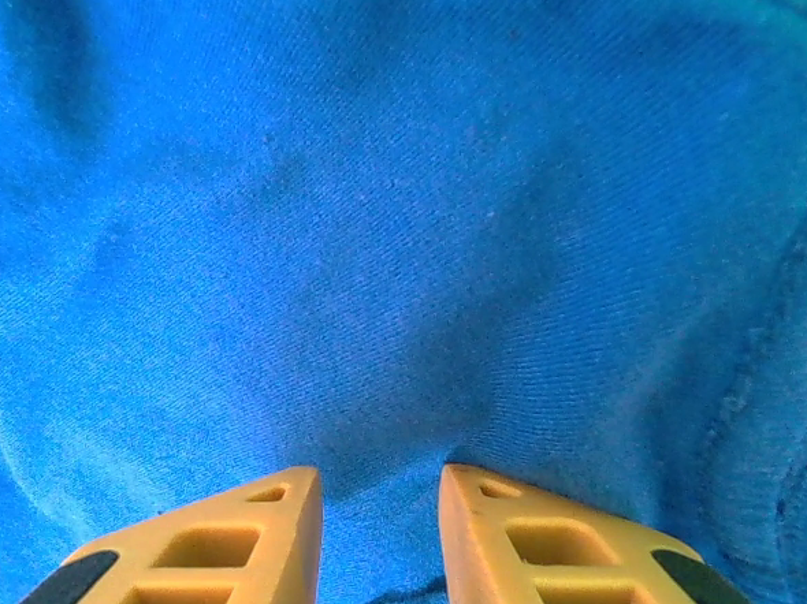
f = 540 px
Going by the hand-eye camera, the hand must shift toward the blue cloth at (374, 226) up.
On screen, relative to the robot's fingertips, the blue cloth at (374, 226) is higher.
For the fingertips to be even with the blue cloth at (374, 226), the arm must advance 6 mm.
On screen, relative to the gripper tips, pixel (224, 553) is lower.
